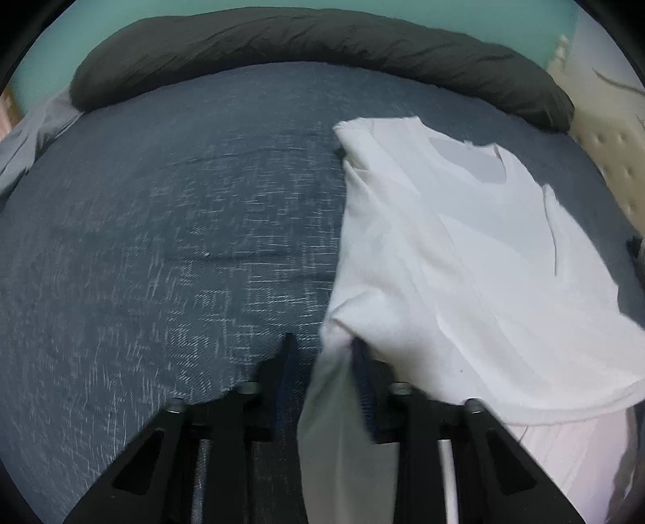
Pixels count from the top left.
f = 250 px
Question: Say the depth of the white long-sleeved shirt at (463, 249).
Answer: 18.6 centimeters

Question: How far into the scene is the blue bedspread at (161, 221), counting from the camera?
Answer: 17.6 centimeters

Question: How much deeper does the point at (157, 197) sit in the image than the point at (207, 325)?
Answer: 5.1 centimeters

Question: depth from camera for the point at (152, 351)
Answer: 12.6 centimeters

